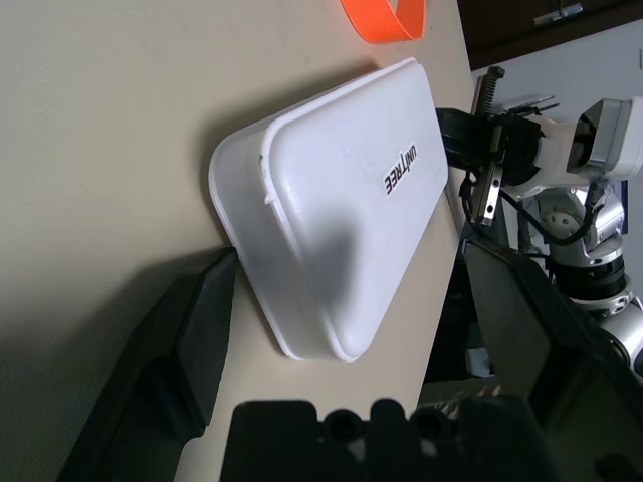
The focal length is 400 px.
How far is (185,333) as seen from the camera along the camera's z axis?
0.282 ft

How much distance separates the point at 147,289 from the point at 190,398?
0.044 m

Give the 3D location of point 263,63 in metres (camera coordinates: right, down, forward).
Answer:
(-0.026, -0.079, 0.173)

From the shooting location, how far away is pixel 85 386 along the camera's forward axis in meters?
0.101

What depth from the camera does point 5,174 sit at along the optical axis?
0.088 meters

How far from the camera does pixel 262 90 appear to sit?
0.171 metres

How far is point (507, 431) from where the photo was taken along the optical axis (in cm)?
6.0

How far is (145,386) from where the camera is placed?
0.077 metres

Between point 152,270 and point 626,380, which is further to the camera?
point 152,270

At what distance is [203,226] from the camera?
13.8 cm

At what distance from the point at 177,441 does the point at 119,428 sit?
0.088ft

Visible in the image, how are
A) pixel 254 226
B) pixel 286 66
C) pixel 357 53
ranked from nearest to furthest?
pixel 254 226 < pixel 286 66 < pixel 357 53

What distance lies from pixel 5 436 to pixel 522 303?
118 mm

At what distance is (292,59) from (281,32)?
0.042 feet

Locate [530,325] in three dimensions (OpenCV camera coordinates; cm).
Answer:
(4.5, 1.8, 8.6)

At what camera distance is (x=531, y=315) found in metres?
0.085

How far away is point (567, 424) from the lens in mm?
79

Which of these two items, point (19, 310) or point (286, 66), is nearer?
point (19, 310)

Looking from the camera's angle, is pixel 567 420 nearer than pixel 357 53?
Yes

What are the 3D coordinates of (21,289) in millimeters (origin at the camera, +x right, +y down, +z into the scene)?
(-69, 11, 89)

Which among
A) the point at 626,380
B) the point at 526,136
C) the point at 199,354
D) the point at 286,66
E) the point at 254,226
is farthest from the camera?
the point at 526,136

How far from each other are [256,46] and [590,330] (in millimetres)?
159

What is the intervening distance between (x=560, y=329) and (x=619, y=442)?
0.067ft
